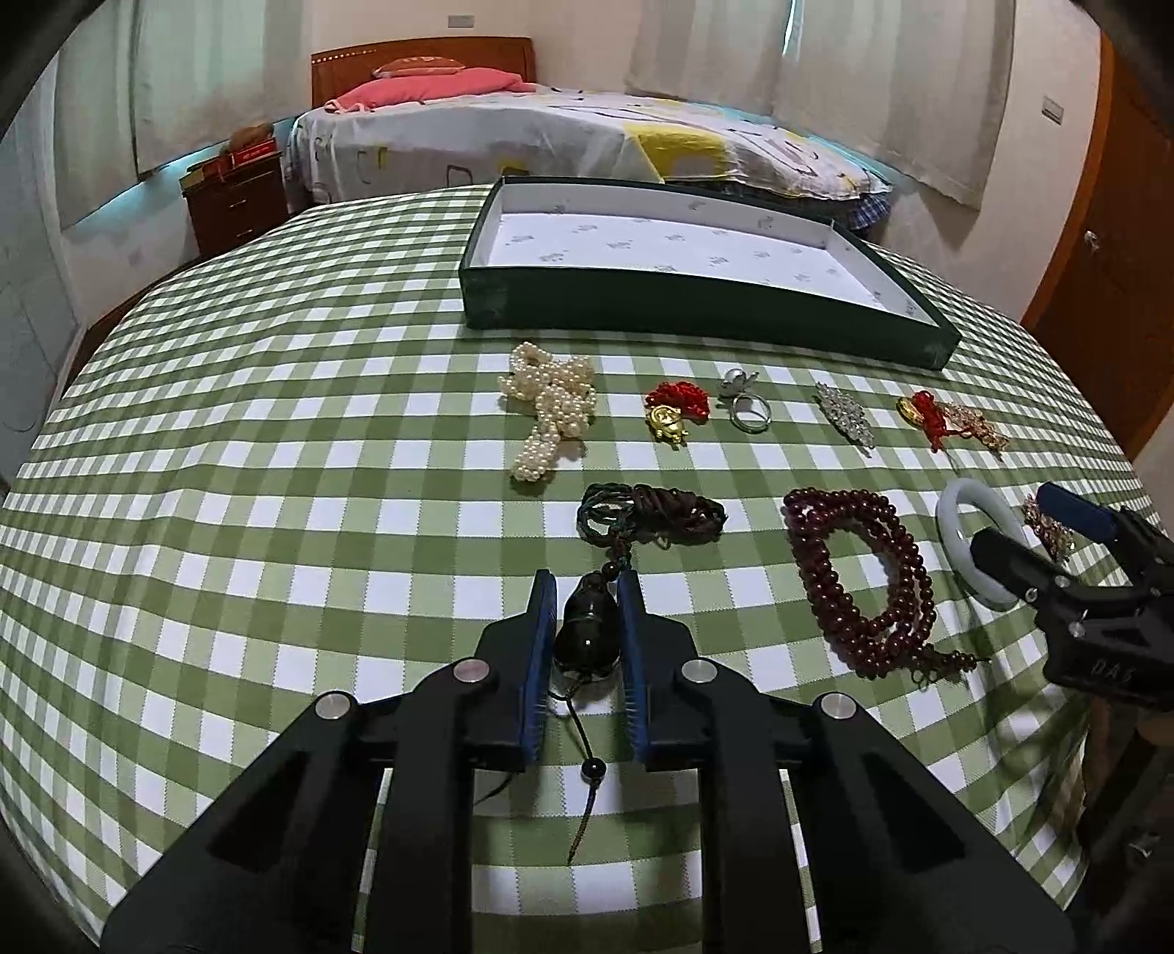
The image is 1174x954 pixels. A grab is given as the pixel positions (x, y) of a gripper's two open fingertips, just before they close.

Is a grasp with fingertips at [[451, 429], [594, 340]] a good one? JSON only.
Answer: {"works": false, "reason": "slips"}

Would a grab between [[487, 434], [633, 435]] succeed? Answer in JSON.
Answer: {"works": true}

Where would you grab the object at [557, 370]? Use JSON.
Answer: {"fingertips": [[456, 385], [641, 424]]}

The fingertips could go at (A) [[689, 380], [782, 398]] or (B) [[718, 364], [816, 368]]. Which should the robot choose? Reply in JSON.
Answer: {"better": "A", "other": "misses"}

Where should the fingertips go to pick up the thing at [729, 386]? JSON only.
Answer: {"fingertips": [[720, 372], [750, 410]]}

